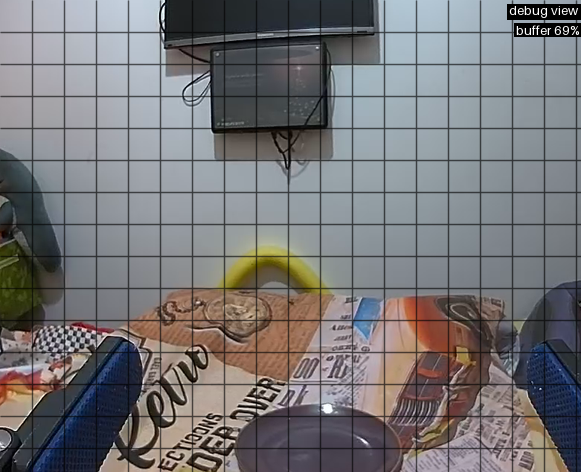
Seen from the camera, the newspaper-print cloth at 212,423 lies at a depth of 58.0 centimeters.
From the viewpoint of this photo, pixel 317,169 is 157.4 centimeters away.
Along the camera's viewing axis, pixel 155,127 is 160.9 centimeters out.
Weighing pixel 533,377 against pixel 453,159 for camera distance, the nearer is pixel 533,377.
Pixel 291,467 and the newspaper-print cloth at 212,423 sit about 14.3 centimeters from each other.
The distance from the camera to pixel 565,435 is 8.9 centimeters.
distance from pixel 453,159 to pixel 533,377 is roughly 151.6 centimeters
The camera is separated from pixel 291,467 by 48.4 centimeters.
